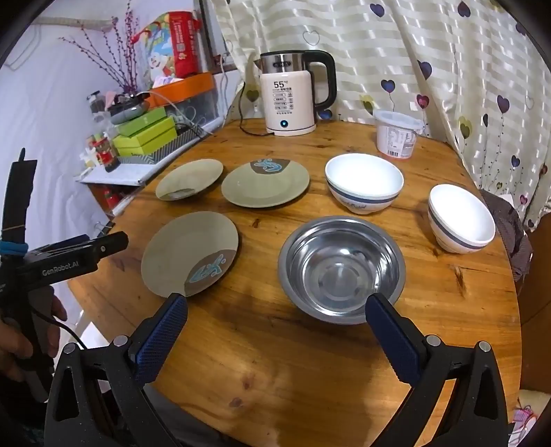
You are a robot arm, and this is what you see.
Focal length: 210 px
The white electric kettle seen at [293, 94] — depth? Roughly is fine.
0.46m
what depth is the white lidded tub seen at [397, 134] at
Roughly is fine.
0.37m
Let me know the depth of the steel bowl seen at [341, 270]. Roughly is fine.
0.23m
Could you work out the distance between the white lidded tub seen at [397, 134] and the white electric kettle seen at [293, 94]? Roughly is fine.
0.27m
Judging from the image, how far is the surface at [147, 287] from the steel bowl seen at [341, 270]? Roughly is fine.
0.26m
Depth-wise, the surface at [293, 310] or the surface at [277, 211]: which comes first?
the surface at [293, 310]
